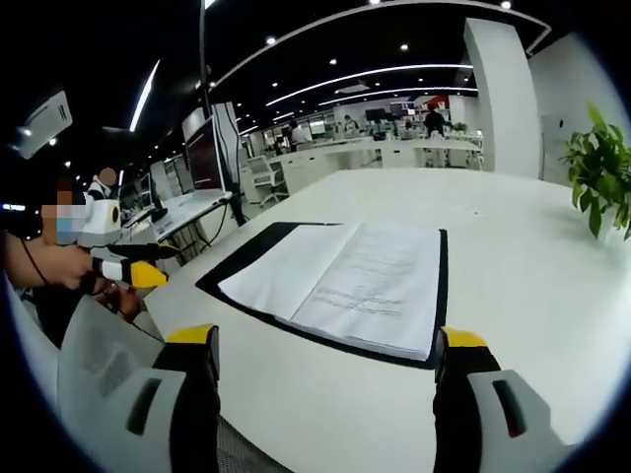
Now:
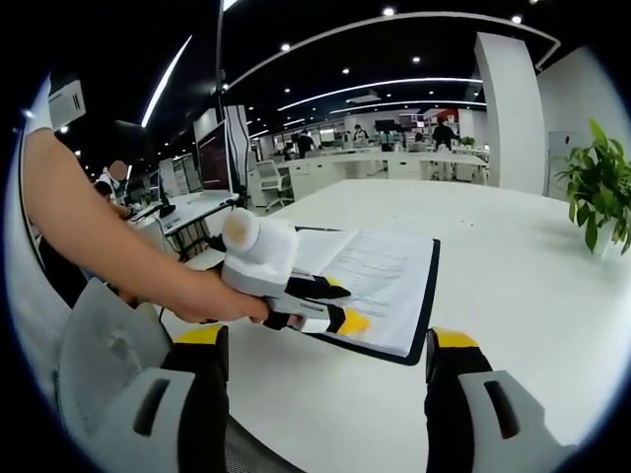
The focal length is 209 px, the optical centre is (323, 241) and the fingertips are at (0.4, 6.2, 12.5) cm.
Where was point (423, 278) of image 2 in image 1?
[434, 271]
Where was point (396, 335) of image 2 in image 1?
[413, 333]
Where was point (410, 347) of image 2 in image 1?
[429, 346]
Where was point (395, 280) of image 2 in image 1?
[407, 275]
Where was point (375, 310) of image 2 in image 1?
[388, 309]
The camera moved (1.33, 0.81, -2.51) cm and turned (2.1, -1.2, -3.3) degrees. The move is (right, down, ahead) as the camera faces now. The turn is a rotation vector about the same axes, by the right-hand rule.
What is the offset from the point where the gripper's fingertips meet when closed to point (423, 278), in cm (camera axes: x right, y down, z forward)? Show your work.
Same point in image 1: (434, 271)
Lens distortion: too large to triangulate
Estimated depth ≈ 31.1 cm
Right of the camera ≈ 16.4 cm
Down from the camera ≈ 6.1 cm
Offset = (right, down, depth) − fingertips = (16.4, 6.1, 31.1) − (0.4, 6.2, 12.5) = (16.0, -0.1, 18.6) cm
Is that point where the fingertips would close? no
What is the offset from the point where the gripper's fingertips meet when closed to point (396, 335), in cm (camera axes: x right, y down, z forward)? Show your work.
Same point in image 1: (413, 333)
Lens distortion: too large to triangulate
Estimated depth ≈ 22.3 cm
Right of the camera ≈ 8.8 cm
Down from the camera ≈ 11.4 cm
Offset = (right, down, depth) − fingertips = (8.8, 11.4, 22.3) − (0.4, 6.2, 12.5) = (8.4, 5.2, 9.8) cm
Is that point where the fingertips would close? no
